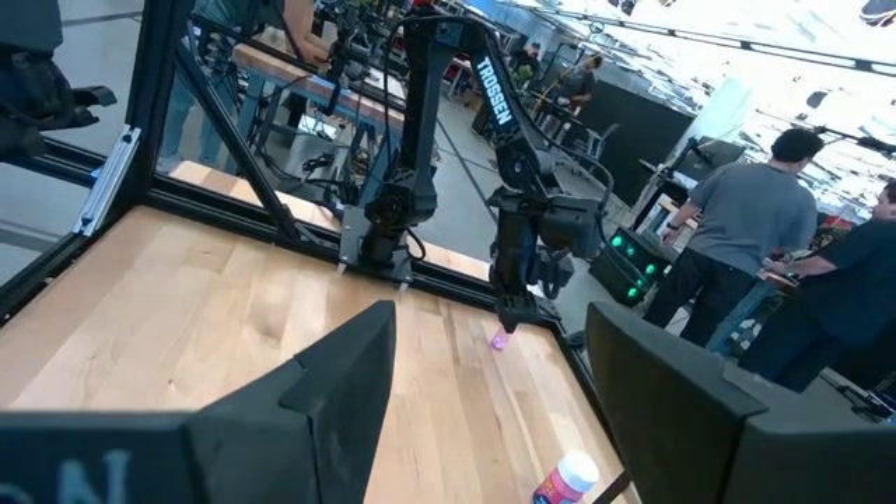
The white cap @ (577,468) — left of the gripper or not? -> no
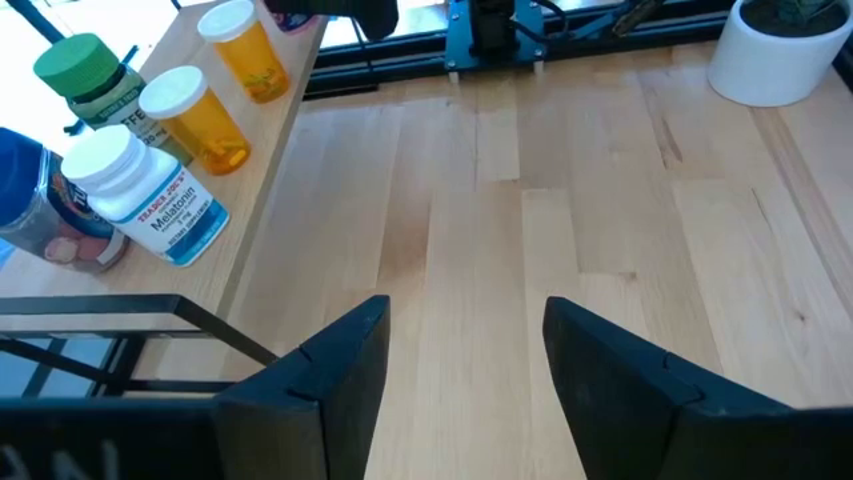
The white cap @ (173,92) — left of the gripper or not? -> yes
